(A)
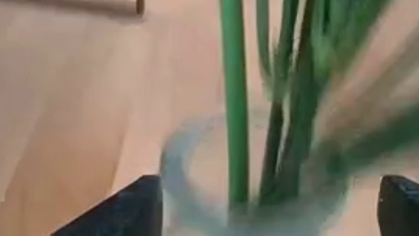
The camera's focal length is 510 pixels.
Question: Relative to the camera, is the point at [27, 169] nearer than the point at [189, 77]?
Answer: yes

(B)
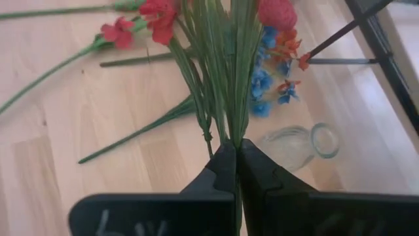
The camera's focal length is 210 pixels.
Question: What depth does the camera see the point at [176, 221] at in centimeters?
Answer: 3.4 cm

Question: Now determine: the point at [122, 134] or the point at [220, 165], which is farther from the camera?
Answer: the point at [122, 134]

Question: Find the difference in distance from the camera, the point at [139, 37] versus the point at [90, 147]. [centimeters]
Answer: 5.9 cm

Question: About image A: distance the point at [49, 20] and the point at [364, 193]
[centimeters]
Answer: 23.1 cm

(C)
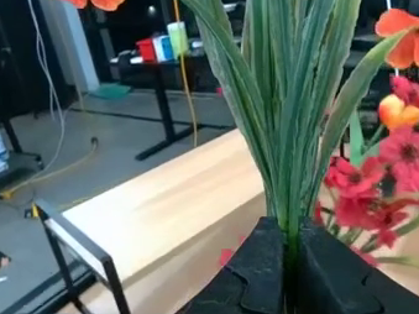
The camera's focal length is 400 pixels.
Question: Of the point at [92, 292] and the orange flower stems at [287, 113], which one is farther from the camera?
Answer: the point at [92, 292]

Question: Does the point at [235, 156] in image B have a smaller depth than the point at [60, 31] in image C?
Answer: yes

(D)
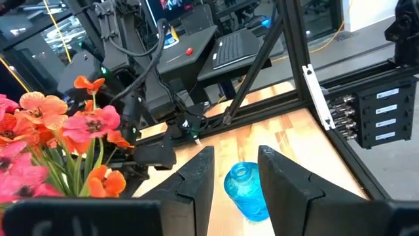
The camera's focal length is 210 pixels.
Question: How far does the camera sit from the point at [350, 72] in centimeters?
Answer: 54.8 cm

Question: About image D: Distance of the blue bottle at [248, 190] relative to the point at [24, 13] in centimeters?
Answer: 420.6 cm

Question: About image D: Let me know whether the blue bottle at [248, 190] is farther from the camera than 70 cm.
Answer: no

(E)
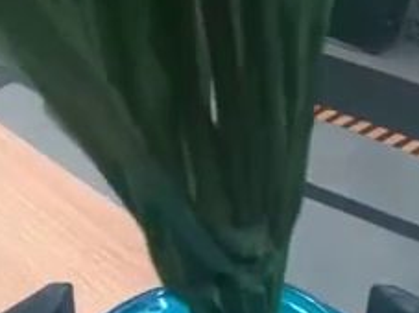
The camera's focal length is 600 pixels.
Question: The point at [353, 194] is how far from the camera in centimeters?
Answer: 197.8 cm

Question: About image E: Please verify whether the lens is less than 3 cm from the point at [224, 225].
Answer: no

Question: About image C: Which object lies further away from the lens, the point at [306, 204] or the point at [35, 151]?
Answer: the point at [35, 151]

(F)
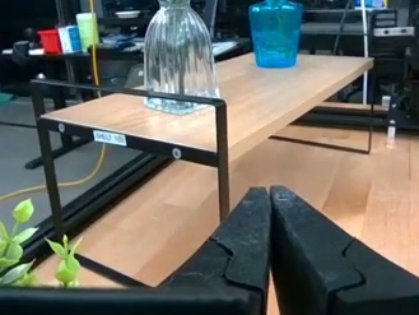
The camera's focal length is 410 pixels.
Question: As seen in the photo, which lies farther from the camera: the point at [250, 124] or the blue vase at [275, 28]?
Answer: the blue vase at [275, 28]

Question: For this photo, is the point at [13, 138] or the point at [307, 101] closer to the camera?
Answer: the point at [307, 101]

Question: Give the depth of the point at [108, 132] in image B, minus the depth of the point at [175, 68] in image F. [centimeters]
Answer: -9.8 cm

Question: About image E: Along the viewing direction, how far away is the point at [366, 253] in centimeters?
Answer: 176.4 cm

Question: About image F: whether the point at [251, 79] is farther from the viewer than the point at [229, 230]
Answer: yes

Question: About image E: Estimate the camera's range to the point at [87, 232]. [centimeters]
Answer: 23.7 cm

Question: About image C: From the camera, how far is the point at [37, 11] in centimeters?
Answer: 459.4 cm

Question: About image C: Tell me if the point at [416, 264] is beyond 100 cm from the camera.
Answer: no

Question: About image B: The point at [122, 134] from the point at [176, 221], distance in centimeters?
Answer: 25.3 cm

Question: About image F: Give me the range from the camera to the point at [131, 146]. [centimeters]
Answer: 32.4 cm

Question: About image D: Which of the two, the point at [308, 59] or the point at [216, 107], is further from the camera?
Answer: the point at [216, 107]

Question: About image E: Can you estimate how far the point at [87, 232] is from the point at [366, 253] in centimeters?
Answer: 162.7 cm

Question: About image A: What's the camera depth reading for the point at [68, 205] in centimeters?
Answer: 22.8 cm

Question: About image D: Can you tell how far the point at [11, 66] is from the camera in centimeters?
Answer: 332.7 cm

